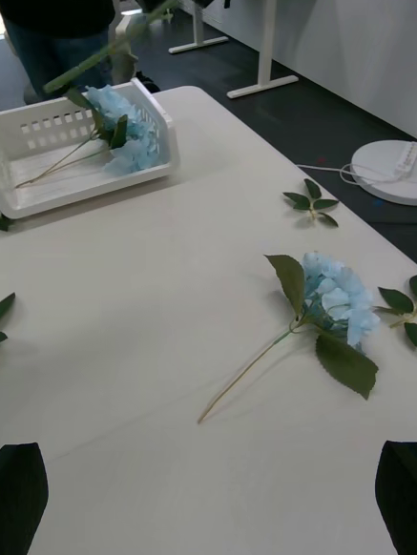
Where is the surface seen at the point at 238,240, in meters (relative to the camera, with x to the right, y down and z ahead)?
(0.053, -0.067, 0.678)

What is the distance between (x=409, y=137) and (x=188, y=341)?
225.0cm

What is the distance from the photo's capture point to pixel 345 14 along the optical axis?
7.291 feet

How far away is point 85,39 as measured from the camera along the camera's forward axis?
128.8cm

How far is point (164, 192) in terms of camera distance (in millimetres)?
781

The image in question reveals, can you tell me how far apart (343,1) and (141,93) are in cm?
207.5

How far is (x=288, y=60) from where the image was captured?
284.6 centimetres

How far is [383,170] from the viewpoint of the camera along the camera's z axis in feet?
6.430

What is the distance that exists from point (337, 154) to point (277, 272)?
6.011ft

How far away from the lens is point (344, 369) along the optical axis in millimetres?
501

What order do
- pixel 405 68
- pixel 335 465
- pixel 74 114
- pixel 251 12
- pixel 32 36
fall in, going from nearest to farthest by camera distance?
pixel 335 465, pixel 74 114, pixel 32 36, pixel 405 68, pixel 251 12

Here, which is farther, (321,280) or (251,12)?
(251,12)

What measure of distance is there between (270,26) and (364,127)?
3.033 ft

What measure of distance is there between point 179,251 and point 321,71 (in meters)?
2.527

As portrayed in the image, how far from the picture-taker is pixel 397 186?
187.0 cm

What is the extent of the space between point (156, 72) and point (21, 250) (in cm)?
284.4

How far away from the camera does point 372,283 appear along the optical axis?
60.4 centimetres

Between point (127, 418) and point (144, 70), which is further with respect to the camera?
point (144, 70)

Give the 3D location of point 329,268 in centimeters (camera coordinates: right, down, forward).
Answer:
(16.5, -1.2, 51.3)

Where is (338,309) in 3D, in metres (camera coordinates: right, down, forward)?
(0.166, 0.041, 0.484)

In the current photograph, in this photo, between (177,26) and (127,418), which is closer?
(127,418)

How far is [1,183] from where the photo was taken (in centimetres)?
70.2

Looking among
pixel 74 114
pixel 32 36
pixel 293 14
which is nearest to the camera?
pixel 74 114
